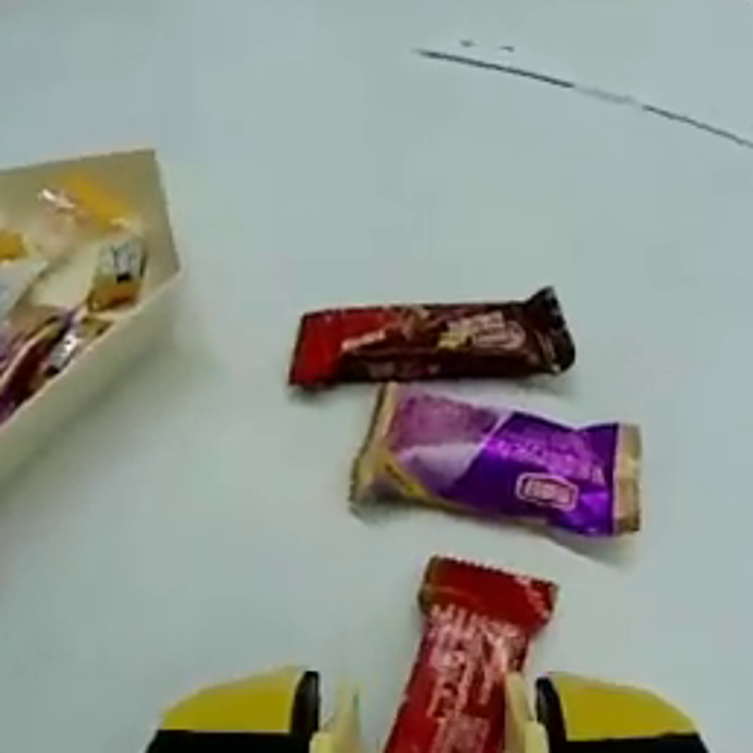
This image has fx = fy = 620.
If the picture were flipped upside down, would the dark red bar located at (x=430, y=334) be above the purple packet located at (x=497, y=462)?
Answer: No
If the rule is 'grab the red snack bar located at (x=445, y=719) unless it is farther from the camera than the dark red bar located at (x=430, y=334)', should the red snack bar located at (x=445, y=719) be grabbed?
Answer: Yes
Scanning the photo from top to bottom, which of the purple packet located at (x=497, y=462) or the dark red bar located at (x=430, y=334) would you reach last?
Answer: The purple packet
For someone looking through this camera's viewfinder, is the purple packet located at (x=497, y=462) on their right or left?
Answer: Right
